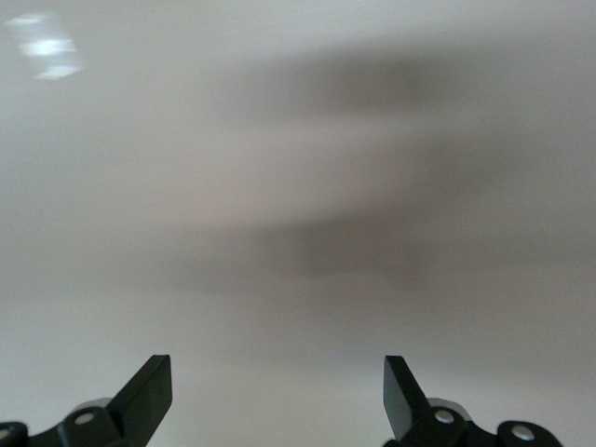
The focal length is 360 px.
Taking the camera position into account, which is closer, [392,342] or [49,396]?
[392,342]

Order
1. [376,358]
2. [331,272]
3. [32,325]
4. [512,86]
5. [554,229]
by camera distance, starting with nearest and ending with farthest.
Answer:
1. [512,86]
2. [554,229]
3. [331,272]
4. [376,358]
5. [32,325]

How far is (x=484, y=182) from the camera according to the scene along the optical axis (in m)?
0.196

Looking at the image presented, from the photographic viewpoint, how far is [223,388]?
33.2cm

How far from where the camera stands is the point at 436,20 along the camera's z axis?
16.5cm

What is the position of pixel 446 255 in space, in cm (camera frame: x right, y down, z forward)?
(9.0, 1.7, 22.2)

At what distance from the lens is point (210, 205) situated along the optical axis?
0.780 feet

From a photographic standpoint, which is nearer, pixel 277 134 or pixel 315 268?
pixel 277 134

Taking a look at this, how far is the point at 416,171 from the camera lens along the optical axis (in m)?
0.200

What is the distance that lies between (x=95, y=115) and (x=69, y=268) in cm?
14.1

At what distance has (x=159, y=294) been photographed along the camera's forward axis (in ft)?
0.944

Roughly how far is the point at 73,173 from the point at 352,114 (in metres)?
0.194

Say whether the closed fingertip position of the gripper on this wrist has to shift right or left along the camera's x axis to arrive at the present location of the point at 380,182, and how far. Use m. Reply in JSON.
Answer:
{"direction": "right", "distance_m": 0.056}

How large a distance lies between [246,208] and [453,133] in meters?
0.129

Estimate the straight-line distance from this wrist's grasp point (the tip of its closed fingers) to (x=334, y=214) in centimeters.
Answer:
9.7

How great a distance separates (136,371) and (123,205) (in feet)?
0.602

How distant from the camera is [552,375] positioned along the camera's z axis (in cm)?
25.1

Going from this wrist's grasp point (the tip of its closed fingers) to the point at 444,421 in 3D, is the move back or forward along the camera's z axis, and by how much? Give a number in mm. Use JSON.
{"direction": "back", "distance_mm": 63}

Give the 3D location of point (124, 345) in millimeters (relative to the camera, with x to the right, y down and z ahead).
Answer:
(-162, 108, 329)

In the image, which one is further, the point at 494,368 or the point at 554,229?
the point at 494,368

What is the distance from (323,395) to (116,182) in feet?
0.772

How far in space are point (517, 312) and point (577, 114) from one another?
12.5 centimetres

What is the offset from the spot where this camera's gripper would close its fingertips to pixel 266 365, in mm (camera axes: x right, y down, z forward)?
(-18, 54, 139)

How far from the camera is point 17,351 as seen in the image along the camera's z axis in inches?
14.54

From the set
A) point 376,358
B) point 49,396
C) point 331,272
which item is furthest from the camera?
point 49,396

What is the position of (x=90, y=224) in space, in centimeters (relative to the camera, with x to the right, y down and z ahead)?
(-15.6, -0.2, 26.7)

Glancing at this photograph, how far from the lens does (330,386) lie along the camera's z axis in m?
0.301
